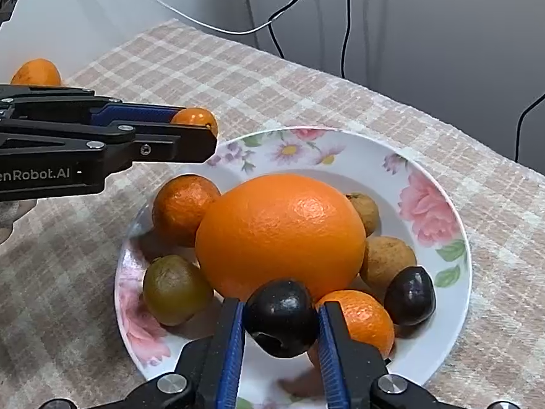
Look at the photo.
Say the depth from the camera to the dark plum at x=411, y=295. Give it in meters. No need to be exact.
The camera is 0.15 meters from the dark plum at x=411, y=295.
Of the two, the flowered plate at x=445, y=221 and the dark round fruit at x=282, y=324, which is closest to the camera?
The nearer one is the dark round fruit.
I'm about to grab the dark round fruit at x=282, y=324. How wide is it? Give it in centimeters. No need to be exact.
My estimate is 2 centimeters.
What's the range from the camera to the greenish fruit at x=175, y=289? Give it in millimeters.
Somewhere near 165 millimeters.
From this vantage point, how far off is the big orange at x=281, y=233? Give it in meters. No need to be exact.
That's 0.15 meters.
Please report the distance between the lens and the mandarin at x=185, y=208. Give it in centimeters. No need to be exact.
Somewhere near 18 centimeters.
